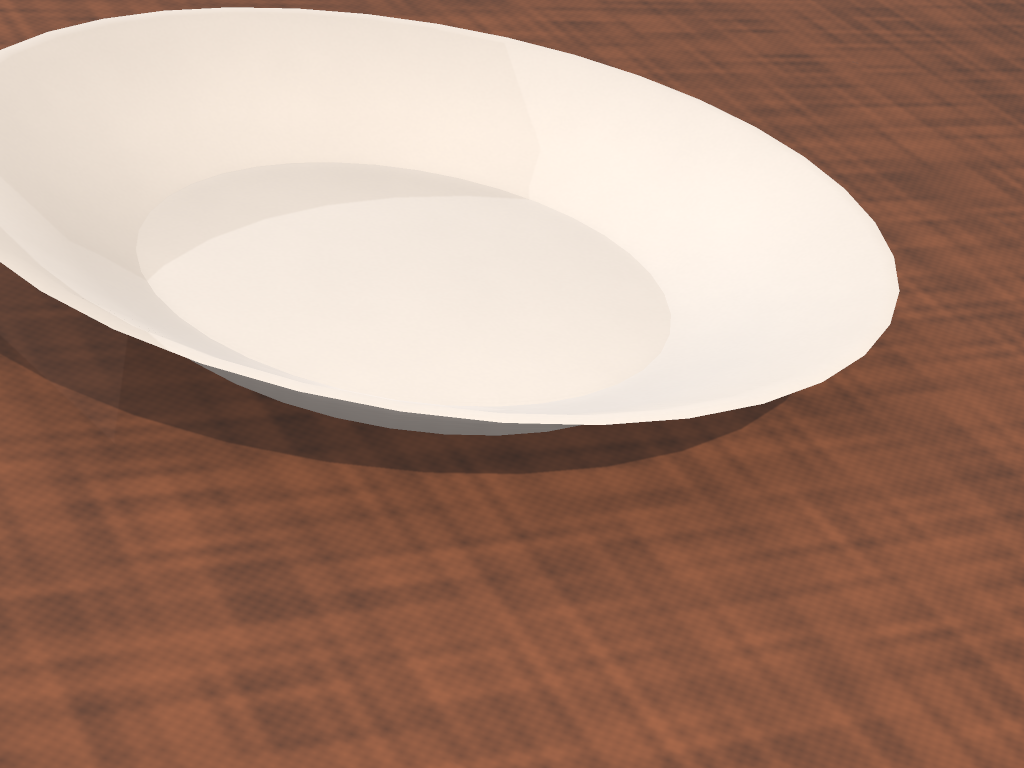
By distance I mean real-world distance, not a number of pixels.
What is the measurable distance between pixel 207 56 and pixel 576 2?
16.1cm

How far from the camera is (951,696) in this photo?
1.109ft

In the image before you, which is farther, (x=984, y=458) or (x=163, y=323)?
(x=984, y=458)

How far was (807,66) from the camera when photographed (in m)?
0.592

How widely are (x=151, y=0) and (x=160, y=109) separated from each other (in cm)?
10.1

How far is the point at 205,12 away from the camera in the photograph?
0.479m

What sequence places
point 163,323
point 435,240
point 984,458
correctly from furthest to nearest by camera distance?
point 435,240
point 984,458
point 163,323

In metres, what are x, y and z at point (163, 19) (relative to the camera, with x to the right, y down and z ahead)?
(-0.073, -0.077, 0.471)

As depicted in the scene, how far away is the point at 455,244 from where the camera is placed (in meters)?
0.442

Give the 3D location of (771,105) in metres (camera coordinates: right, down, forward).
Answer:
(0.065, -0.070, 0.560)

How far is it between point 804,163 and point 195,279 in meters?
0.132

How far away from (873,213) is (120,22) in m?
0.173

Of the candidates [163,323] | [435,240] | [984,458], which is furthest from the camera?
[435,240]

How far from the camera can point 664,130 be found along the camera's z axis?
47.8 cm

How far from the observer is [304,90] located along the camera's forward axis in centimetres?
47.8

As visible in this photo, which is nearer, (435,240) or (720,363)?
(720,363)

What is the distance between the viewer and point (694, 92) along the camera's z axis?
0.558 m

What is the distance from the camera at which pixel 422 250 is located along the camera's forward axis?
1.434ft

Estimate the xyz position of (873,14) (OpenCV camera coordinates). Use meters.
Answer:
(0.104, -0.106, 0.644)

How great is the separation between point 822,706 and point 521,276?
0.133 metres

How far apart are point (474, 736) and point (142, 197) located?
6.49 inches

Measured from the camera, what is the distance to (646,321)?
1.399 ft
